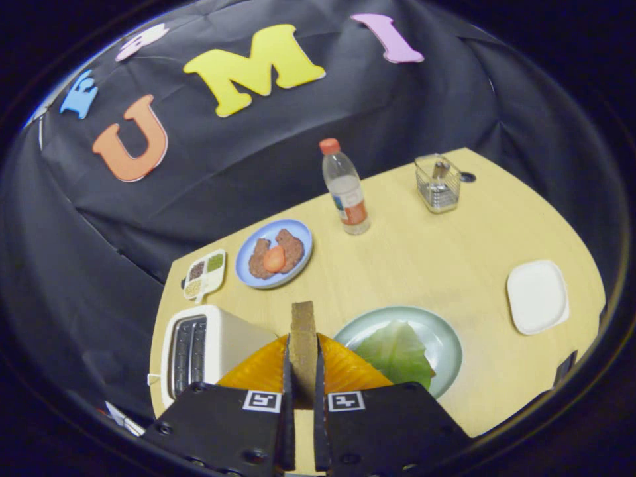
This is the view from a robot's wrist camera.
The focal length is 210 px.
**Question:** In this image, which is closer: the pale green plate seen at 440,334 or the toaster seen at 202,351? Reply in plain English.
**Answer:** The nearer to the camera, of the pale green plate seen at 440,334 and the toaster seen at 202,351, is the toaster.

**Question:** From the toaster seen at 202,351, how far is the small divided tray seen at 205,274 (cm)? Reply in plain English.
**Answer:** The actual distance between the toaster seen at 202,351 and the small divided tray seen at 205,274 is close to 37.8 cm.

**Question:** Identify whichever of the wooden table seen at 440,258 and the leafy greens seen at 395,351 lies farther from the camera. Reply in plain English.
**Answer:** Between the leafy greens seen at 395,351 and the wooden table seen at 440,258, the one that lies farther from the camera is the wooden table.

**Question:** Compute the depth of the blue plate seen at 301,233 in camera coordinates. Report lengths in cm. Reply in plain English.
**Answer:** The image puts the blue plate seen at 301,233 at a depth of 50.6 cm.

**Question:** From the viewpoint of this shot, is the surface at 124,250 under 30 cm away? (Y/N)
**Answer:** N

**Question:** From this vantage point, how far off is the small divided tray seen at 205,274 (cm)? Reply in plain English.
**Answer:** The estimated depth of the small divided tray seen at 205,274 from the camera is 52.3 cm.

**Question:** Distance of the pale green plate seen at 440,334 relative to the surface at 172,375 (cm)? Reply in plain English.
**Answer:** Measured point to point, the surface at 172,375 and the pale green plate seen at 440,334 are 37.4 cm apart.

**Question:** Distance of the surface at 231,379 from the lens (cm)? Reply in plain English.
**Answer:** The range from the camera to the surface at 231,379 is 7.2 cm.

